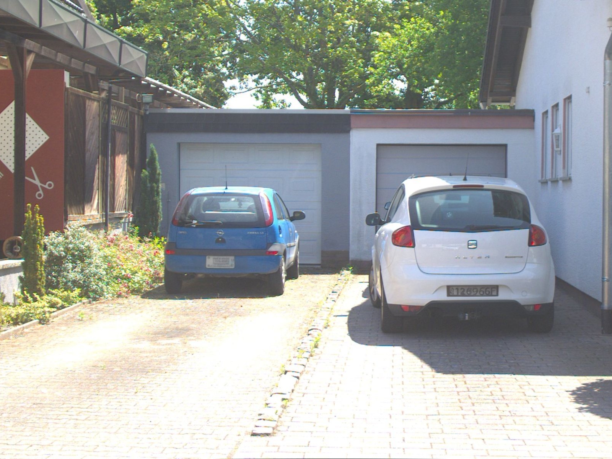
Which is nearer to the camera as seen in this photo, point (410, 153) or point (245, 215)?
point (245, 215)

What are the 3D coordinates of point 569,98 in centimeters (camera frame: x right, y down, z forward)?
(373, -183, 1848)

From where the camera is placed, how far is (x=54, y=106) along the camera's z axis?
17.4m

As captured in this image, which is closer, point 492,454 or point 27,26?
point 492,454

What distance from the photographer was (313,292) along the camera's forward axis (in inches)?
721

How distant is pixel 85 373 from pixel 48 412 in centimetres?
179

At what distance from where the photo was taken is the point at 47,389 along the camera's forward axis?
396 inches

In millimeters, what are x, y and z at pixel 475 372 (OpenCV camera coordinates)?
(1404, 1180, 10856)

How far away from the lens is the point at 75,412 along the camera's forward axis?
9.10 m

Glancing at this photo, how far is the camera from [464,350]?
39.8 feet

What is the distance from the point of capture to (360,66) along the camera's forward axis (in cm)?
5003

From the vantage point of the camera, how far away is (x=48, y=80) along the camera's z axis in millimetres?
17382

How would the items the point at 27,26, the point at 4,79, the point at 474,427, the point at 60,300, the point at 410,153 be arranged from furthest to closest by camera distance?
the point at 410,153, the point at 4,79, the point at 60,300, the point at 27,26, the point at 474,427

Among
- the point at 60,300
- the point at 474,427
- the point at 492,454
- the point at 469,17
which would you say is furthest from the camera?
the point at 469,17

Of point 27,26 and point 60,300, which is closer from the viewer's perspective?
point 27,26

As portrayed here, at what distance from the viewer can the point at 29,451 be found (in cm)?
777

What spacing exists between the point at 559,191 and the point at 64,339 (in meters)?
9.38

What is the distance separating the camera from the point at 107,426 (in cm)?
845

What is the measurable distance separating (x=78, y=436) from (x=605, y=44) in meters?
8.71

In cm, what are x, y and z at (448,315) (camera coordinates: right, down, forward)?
(141, 84, 1287)

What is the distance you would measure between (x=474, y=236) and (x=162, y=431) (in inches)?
199

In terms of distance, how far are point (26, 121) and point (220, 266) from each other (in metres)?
3.28

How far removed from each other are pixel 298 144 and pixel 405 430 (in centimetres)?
1408
